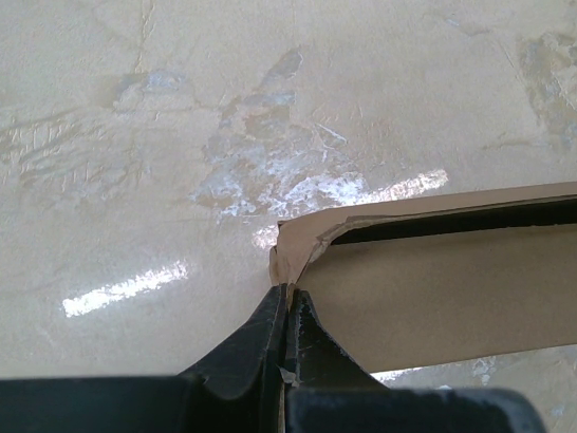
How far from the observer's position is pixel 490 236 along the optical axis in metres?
0.16

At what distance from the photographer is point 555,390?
233 millimetres

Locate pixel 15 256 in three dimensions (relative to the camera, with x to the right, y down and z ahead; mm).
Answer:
(-156, 23, 243)

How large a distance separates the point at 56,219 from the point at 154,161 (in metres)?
0.07

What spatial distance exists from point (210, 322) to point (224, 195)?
7.5 centimetres

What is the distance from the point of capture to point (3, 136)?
0.26 metres

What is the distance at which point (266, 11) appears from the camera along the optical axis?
27.2 centimetres

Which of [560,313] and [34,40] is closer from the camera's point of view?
[560,313]

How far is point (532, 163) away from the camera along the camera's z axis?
257mm

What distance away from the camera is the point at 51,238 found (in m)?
0.24

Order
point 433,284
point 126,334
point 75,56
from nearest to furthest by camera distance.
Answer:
point 433,284 → point 126,334 → point 75,56

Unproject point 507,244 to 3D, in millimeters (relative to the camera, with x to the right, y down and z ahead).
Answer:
(90, 11, 162)

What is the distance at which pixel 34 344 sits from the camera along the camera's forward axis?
0.770ft

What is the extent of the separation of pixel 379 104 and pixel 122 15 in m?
0.17

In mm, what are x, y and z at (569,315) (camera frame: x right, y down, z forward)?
(116, 41, 160)

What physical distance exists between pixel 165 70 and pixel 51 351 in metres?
0.18

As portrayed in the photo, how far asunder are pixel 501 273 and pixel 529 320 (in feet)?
0.08

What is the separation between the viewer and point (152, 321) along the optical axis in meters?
0.24

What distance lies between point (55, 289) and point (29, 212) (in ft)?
0.16

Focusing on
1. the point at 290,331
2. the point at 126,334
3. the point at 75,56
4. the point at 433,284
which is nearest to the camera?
the point at 290,331

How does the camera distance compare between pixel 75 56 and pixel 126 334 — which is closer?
pixel 126 334

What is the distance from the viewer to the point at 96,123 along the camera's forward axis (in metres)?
0.26
